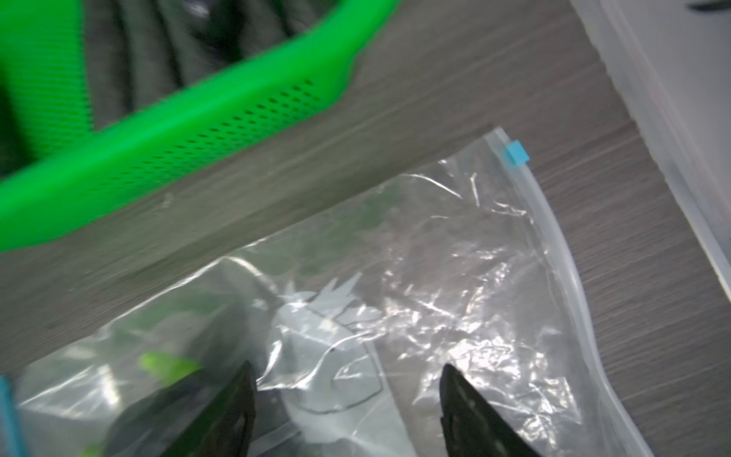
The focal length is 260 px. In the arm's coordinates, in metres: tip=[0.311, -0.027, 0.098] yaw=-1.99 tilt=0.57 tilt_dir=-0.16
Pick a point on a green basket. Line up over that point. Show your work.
Green basket: at (92, 172)
Going straight down, the gripper lands at: (372, 321)
Gap right in the image ≈ -0.109 m
Gap up in the image ≈ 0.073 m
Image right, in the arm's axes = (cos(yaw), sin(yaw)) = (cos(-1.99), sin(-1.99)) = (-0.407, -0.913)
Image up, in the arm's axes = (-sin(yaw), cos(yaw)) = (0.913, -0.407)
Move = gap right × image right + gap up × image up = -0.109 × (-0.407, -0.913) + 0.073 × (0.913, -0.407) = (0.111, 0.070) m
Target = tip + move = (0.311, -0.027) + (0.111, 0.070) = (0.422, 0.043) m
Length of the move = √(0.111² + 0.070²) = 0.131 m
Lined up to begin with (within 0.02 m)? 0.131 ≥ 0.02, so no
